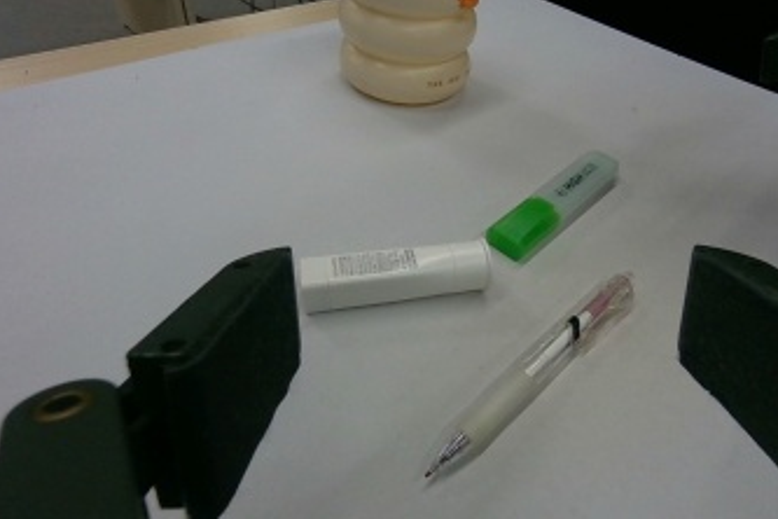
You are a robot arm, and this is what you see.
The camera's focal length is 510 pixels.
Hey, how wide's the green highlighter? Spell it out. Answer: Three centimetres.
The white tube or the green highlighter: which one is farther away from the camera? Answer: The green highlighter.
